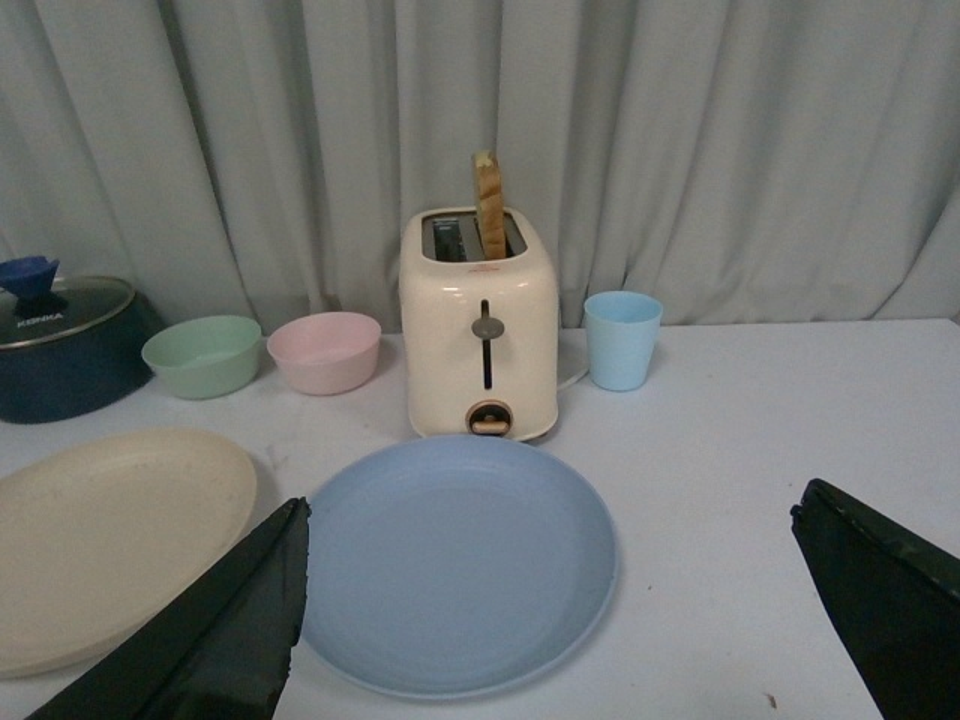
- In the wrist view, how should the gripper be shifted to sit in line with the blue plate near x=461, y=570?
- You'd go 2.2 centimeters left and 26.0 centimeters down.
- Tell me whether the jaws would still fall short of the blue plate near x=461, y=570 once pushed 42 centimeters along their axis. Yes or no?
- no
